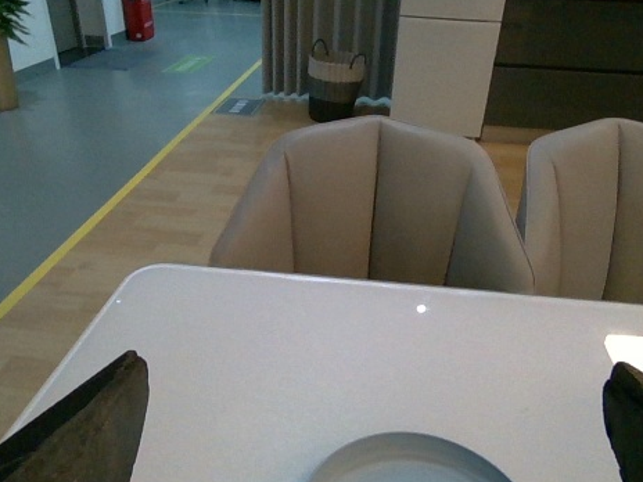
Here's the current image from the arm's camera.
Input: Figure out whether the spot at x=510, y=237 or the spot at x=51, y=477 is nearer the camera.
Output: The spot at x=51, y=477
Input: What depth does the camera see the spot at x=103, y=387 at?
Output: 84mm
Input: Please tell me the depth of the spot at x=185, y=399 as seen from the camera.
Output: 583mm
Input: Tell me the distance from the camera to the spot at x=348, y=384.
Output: 605mm
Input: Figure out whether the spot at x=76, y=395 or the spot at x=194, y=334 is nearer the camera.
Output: The spot at x=76, y=395
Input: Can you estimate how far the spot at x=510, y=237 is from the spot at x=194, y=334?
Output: 462mm
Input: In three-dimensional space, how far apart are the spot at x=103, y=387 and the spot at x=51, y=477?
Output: 17mm
